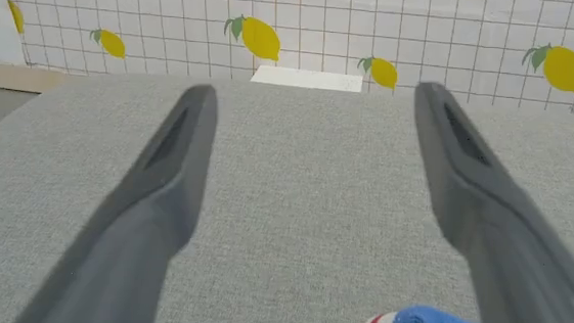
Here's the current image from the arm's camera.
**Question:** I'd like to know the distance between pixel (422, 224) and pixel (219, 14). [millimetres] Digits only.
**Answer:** 783

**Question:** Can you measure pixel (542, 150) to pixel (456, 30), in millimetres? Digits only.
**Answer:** 577

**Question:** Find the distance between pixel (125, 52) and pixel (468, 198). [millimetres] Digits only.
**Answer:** 1112

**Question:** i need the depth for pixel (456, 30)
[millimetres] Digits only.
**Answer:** 914

